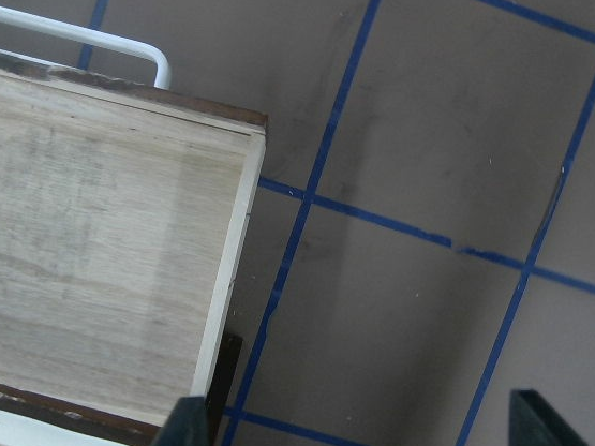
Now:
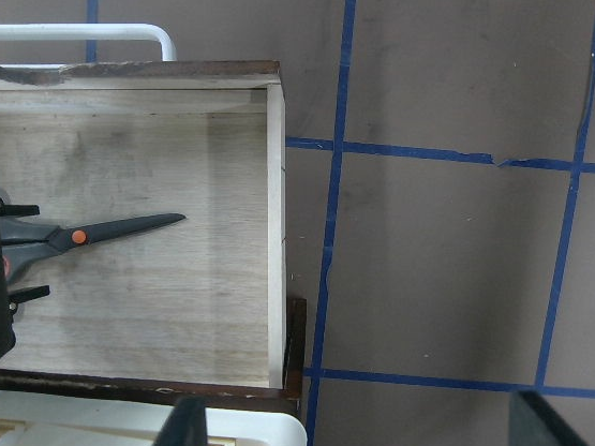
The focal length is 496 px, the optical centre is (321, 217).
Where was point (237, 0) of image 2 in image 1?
[244, 36]
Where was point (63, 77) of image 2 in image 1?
[51, 77]
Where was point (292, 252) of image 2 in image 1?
[239, 289]
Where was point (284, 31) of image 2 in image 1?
[282, 76]
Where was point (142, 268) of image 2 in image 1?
[82, 279]
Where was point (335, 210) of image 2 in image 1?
[291, 258]
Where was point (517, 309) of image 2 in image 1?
[444, 392]
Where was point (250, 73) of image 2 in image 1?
[237, 119]
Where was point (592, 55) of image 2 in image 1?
[562, 170]
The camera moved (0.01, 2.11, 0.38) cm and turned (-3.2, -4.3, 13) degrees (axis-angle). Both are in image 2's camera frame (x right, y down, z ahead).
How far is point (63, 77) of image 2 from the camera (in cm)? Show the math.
In image 1: (51, 77)
Lens distortion: small
Without the rotation = (51, 77) rotated by (3.2, 4.3, -13) degrees = (67, 112)
Parallax in y = 112 - 77 = 35 px
Pixels from centre = 112 - 217 = -105 px
Depth = (focal length × move down - pixels from centre × move ahead) / parallax = (496 × 2.11 - (-105) × 0.38) / 35 = (1046.56 - (-39.9)) / 35 = 1086.46 / 35 = 31.0 cm
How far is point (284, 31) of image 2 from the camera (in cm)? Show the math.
In image 1: (282, 76)
Lens distortion: small
Without the rotation = (282, 76) rotated by (3.2, 4.3, -13) degrees = (284, 55)
Parallax in y = 55 - 31 = 24 px
Pixels from centre = 55 - 217 = -162 px
Depth = (focal length × move down - pixels from centre × move ahead) / parallax = (496 × 2.11 - (-162) × 0.38) / 24 = (1046.56 - (-61.56)) / 24 = 1108.12 / 24 = 46.2 cm
